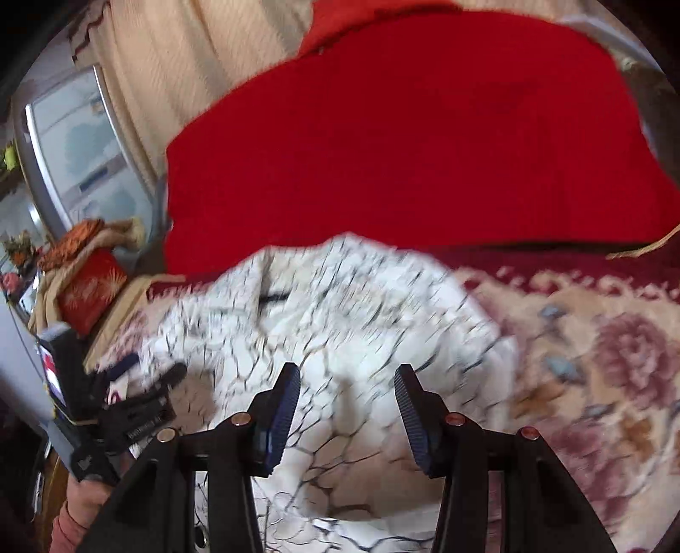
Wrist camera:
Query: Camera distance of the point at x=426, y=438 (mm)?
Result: ~75 mm.
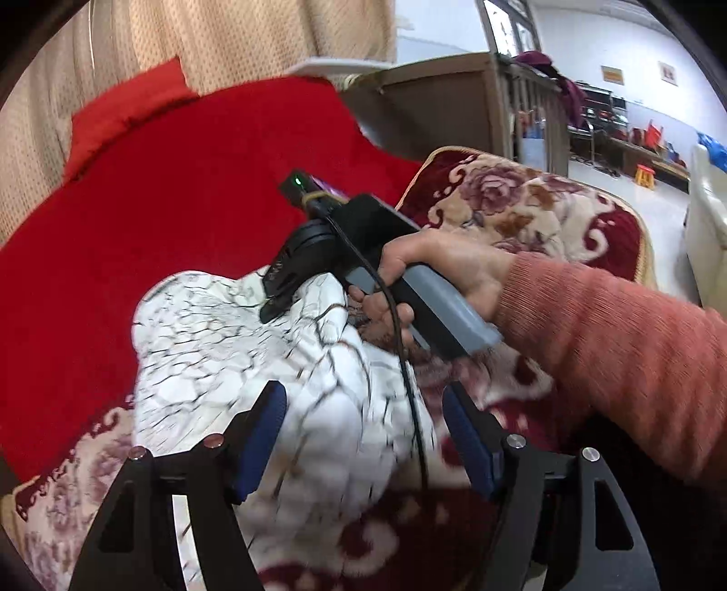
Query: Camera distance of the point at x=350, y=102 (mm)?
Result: ~706 mm.
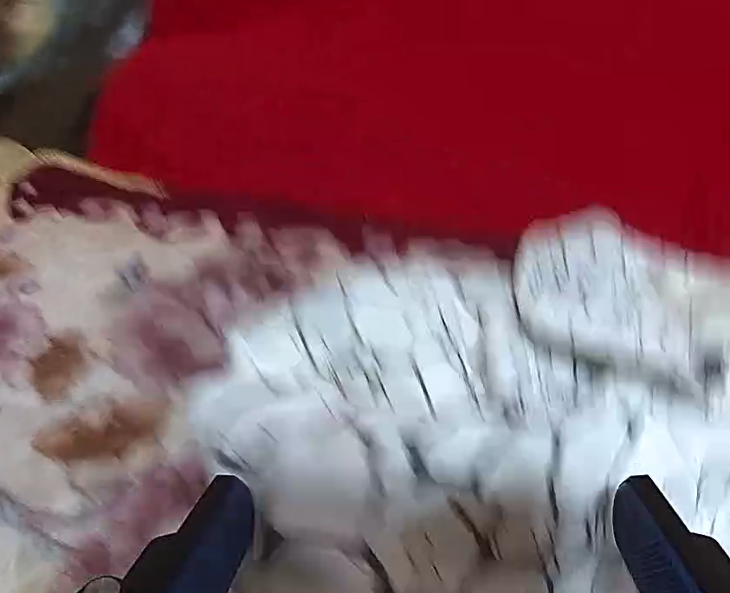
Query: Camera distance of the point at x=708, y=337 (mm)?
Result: ~272 mm.
